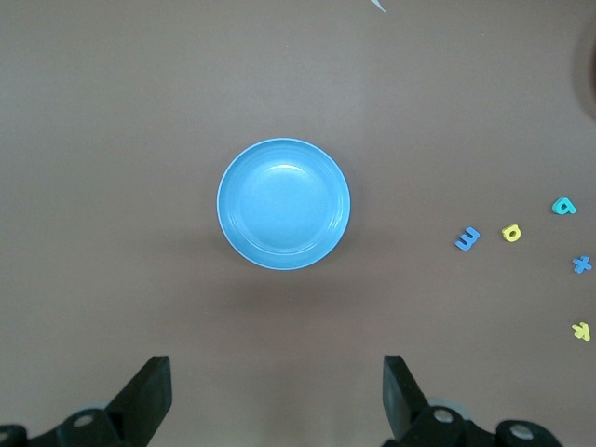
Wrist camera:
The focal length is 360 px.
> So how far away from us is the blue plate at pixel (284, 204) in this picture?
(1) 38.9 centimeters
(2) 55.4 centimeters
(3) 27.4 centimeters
(2) 55.4 centimeters
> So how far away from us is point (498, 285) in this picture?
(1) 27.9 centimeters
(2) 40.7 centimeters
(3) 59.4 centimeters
(3) 59.4 centimeters
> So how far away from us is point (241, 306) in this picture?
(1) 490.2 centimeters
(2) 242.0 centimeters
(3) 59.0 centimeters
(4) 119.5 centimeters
(3) 59.0 centimeters
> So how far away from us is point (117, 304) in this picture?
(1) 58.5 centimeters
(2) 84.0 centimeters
(1) 58.5 centimeters
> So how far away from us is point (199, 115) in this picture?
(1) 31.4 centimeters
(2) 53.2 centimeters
(2) 53.2 centimeters
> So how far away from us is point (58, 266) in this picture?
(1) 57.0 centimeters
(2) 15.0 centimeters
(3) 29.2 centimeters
(1) 57.0 centimeters
